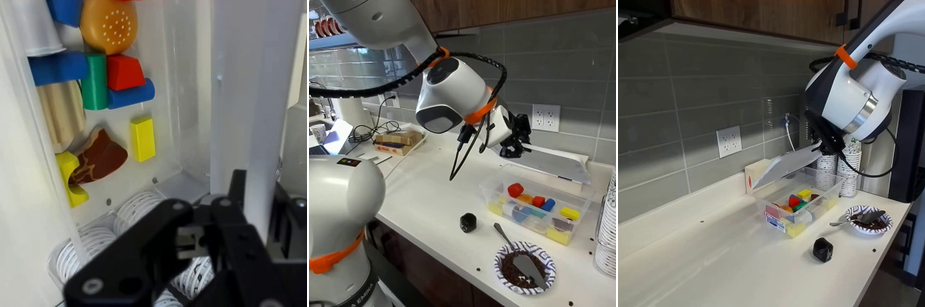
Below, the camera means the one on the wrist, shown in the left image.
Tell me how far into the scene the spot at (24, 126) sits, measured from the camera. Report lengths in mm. The spot at (24, 126) sits about 363 mm away.
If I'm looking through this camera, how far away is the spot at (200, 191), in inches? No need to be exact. 21 in from the camera.
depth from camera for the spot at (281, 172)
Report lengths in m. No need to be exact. 0.60 m, roughly.
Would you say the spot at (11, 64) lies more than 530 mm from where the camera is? No
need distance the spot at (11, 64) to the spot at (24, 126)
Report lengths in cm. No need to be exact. About 7 cm.
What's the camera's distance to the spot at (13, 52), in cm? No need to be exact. Somewhere near 31 cm.
